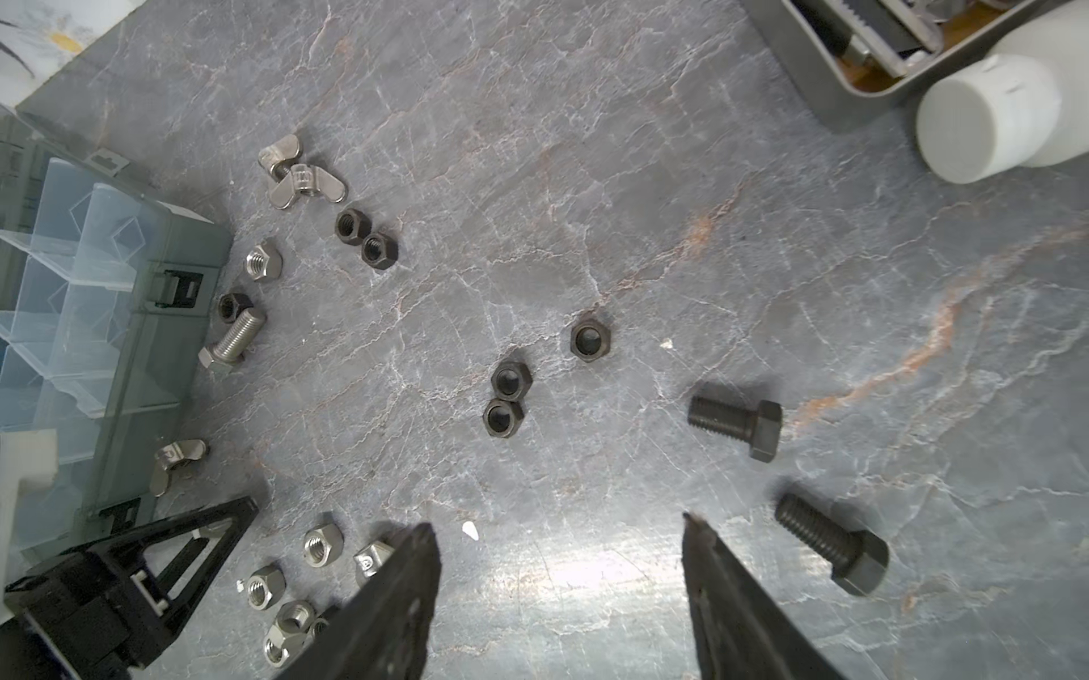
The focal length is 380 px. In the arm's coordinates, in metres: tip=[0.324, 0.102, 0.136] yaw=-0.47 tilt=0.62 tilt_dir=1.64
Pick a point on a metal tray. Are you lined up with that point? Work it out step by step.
Metal tray: at (851, 94)
Spot straight below the gripper: (632, 435)
Error right in the picture ≈ 0.096 m
Error up in the picture ≈ 0.144 m
Picture right, in the arm's axes = (cos(yaw), sin(yaw)) = (cos(-0.47), sin(-0.47)) = (0.892, -0.453)
Picture up, in the arm's axes = (-sin(yaw), cos(yaw)) = (0.453, 0.892)
Move = error right × picture right + error up × picture up = 0.096 × (0.892, -0.453) + 0.144 × (0.453, 0.892) = (0.151, 0.085) m
Target = tip + move = (0.324, 0.102) + (0.151, 0.085) = (0.475, 0.187) m
Length of the move = √(0.151² + 0.085²) = 0.173 m
Lined up (within 0.02 m)? 0.173 ≥ 0.02, so no
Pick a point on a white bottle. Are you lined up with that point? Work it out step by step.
White bottle: at (1001, 112)
Spot straight below the gripper: (632, 435)
Error right in the picture ≈ 0.137 m
Error up in the picture ≈ 0.122 m
Picture right, in the arm's axes = (cos(yaw), sin(yaw)) = (cos(-0.47), sin(-0.47)) = (0.892, -0.453)
Picture up, in the arm's axes = (-sin(yaw), cos(yaw)) = (0.453, 0.892)
Move = error right × picture right + error up × picture up = 0.137 × (0.892, -0.453) + 0.122 × (0.453, 0.892) = (0.177, 0.047) m
Target = tip + move = (0.324, 0.102) + (0.177, 0.047) = (0.501, 0.149) m
Length of the move = √(0.177² + 0.047²) = 0.183 m
Lined up (within 0.02 m)? 0.183 ≥ 0.02, so no
